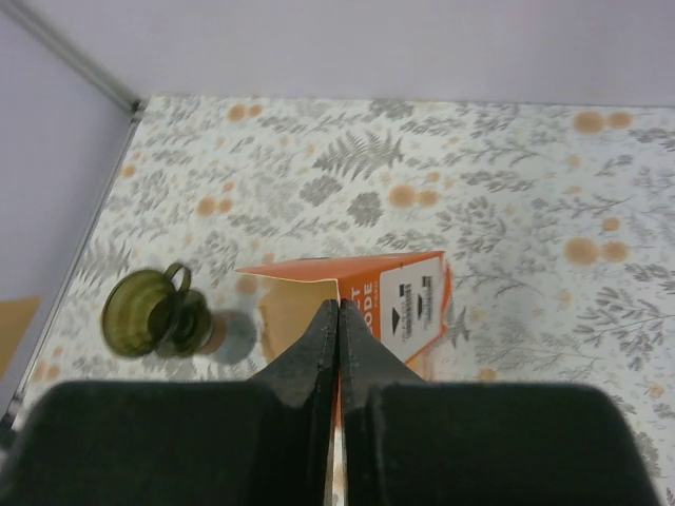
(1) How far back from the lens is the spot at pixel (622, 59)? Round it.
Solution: Around 52 cm.
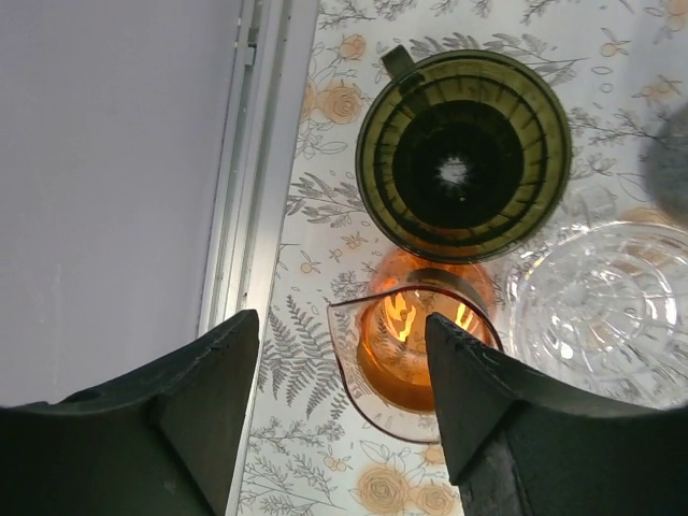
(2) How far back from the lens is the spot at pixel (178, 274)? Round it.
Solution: Around 35 cm.
